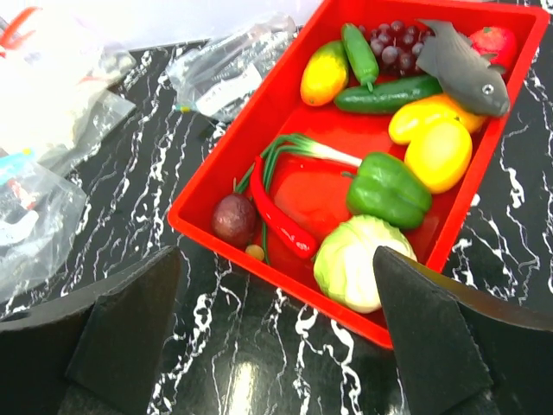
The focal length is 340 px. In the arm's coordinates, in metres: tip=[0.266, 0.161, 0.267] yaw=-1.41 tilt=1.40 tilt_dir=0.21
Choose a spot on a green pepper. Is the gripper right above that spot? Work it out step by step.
Green pepper: at (386, 192)
Going straight down, the gripper lands at: (344, 342)
Error right in the image ≈ 0.064 m
Error up in the image ≈ 0.134 m
Image right, in the arm's axes = (cos(yaw), sin(yaw)) = (cos(-1.41), sin(-1.41)) = (0.160, -0.987)
Image up, in the arm's axes = (-sin(yaw), cos(yaw)) = (0.987, 0.160)
Move = error right * image right + error up * image up = 0.064 * (0.160, -0.987) + 0.134 * (0.987, 0.160) = (0.142, -0.042) m
Goal = tip + move = (0.266, 0.161) + (0.142, -0.042) = (0.408, 0.119) m
Distance to move = sqrt(0.142^2 + (-0.042)^2) = 0.148 m
Lined up (within 0.02 m)? 0.148 >= 0.02, so no
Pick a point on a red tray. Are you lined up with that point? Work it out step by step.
Red tray: at (308, 189)
Going straight down, the gripper lands at: (344, 342)
Error right in the image ≈ -0.029 m
Error up in the image ≈ 0.191 m
Image right, in the arm's axes = (cos(yaw), sin(yaw)) = (cos(-1.41), sin(-1.41)) = (0.160, -0.987)
Image up, in the arm's axes = (-sin(yaw), cos(yaw)) = (0.987, 0.160)
Move = error right * image right + error up * image up = -0.029 * (0.160, -0.987) + 0.191 * (0.987, 0.160) = (0.184, 0.059) m
Goal = tip + move = (0.266, 0.161) + (0.184, 0.059) = (0.450, 0.220) m
Distance to move = sqrt(0.184^2 + 0.059^2) = 0.193 m
Lined up (within 0.02 m)? 0.193 >= 0.02, so no
